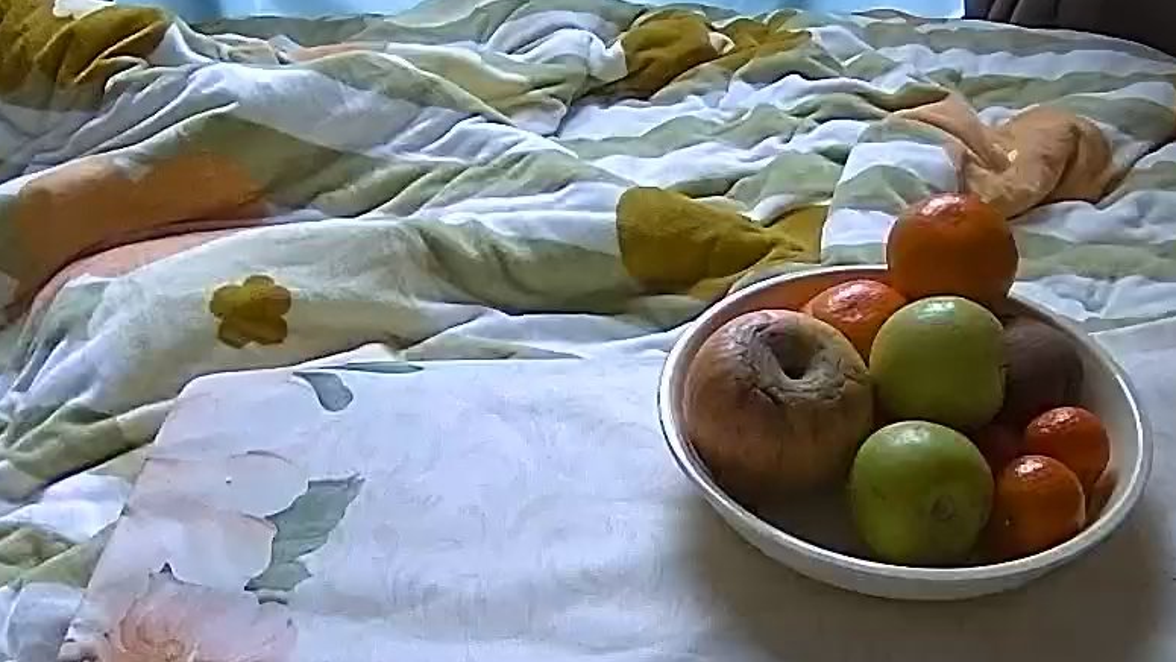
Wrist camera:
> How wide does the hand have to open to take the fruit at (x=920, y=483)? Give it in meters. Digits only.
0.051
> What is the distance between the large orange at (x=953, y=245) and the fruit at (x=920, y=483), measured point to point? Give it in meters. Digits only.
0.125
